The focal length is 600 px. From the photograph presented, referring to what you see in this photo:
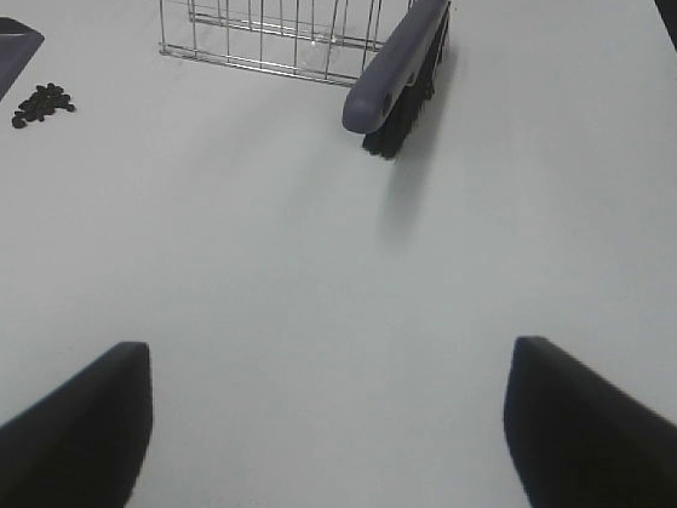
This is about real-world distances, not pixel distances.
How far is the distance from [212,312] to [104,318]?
0.073m

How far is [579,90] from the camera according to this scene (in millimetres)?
670

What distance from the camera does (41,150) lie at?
52.8 cm

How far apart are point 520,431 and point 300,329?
0.329 metres

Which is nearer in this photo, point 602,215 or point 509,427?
point 509,427

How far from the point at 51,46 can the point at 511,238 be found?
1.683ft

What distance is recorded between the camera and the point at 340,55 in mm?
685

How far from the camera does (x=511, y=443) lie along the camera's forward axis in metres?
0.108

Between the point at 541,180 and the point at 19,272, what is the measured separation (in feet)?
1.462

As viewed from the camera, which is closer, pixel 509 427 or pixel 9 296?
pixel 509 427

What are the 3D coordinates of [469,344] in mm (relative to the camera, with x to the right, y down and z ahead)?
(93, 64, 436)

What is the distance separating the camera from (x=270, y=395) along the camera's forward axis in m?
0.396

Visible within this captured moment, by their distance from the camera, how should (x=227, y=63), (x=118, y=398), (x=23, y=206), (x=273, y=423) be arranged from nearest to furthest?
(x=118, y=398) → (x=273, y=423) → (x=23, y=206) → (x=227, y=63)

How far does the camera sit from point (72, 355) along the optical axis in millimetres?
401

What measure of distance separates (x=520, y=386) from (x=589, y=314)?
39.5 centimetres

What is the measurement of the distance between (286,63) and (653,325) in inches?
17.31

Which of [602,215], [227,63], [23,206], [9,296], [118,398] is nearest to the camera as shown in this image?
[118,398]

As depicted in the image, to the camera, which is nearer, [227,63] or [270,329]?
[270,329]

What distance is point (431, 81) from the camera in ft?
2.099

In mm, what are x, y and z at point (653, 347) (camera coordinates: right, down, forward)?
(226, 67, 448)

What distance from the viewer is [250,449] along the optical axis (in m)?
0.372

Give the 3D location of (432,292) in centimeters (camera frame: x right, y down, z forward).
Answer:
(7.2, 2.9, 46.4)

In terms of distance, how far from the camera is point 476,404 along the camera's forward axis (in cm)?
40.5
